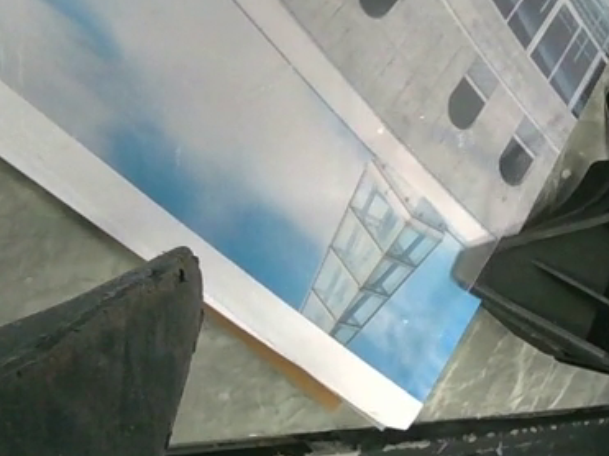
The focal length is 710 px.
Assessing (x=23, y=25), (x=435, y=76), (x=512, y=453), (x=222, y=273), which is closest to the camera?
(x=23, y=25)

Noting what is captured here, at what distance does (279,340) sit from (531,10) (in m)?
0.176

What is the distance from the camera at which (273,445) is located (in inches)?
11.10

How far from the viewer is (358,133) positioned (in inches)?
10.18

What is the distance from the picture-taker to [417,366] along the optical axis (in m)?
0.300

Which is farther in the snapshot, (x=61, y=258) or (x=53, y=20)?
(x=61, y=258)

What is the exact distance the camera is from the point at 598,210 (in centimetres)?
29.7

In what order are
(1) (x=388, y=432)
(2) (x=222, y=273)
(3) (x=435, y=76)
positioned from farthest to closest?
(1) (x=388, y=432)
(3) (x=435, y=76)
(2) (x=222, y=273)

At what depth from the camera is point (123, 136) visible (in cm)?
21.2

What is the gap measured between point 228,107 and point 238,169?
21 mm

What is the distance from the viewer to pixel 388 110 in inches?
10.40

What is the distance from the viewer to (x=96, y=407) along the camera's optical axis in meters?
0.112

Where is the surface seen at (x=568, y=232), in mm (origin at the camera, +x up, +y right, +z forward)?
(-2, 112, 289)

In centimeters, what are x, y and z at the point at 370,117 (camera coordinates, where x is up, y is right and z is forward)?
(4.1, 2.5, 26.0)

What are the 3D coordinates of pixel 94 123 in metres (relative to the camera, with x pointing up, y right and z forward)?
(0.029, -0.056, 0.206)

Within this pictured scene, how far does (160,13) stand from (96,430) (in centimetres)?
13.2

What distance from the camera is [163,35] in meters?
0.210

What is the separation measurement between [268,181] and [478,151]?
0.342 ft

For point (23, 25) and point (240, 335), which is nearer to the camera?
point (23, 25)

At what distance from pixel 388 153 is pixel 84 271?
0.114 metres

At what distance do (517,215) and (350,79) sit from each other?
0.120 metres

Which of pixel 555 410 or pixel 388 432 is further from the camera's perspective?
pixel 555 410

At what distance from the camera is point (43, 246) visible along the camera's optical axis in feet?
0.692
